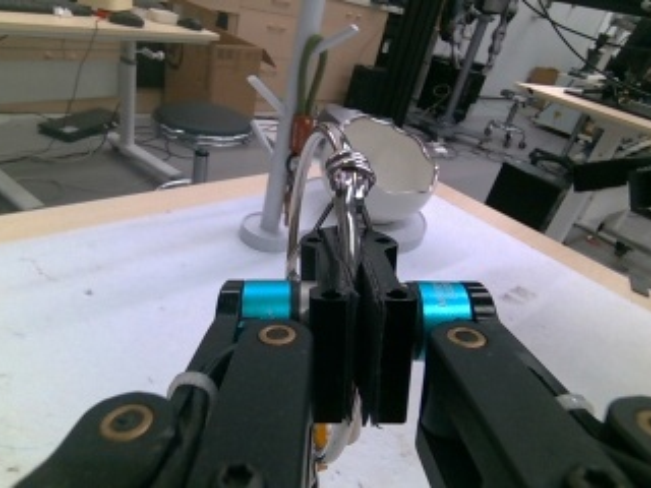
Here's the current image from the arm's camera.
Give me the range from the camera to the surface at <430, 230>. about 0.579 metres
Relative to the surface at <121, 350>, how far back does the surface at <86, 141> sit? about 1.753 metres
What distance is the surface at <452, 133> from the camera at? about 3.670 metres
Estimate the camera's range to the surface at <216, 377>. about 0.070 metres
How far does the surface at <519, 334> lie from the point of view of this shot? about 0.429 metres
Camera distance of the surface at <237, 98>? about 2.303 metres
If you measured straight from the surface at <237, 98> to the surface at <216, 377> with a ruler, what would you get? about 2.410 metres
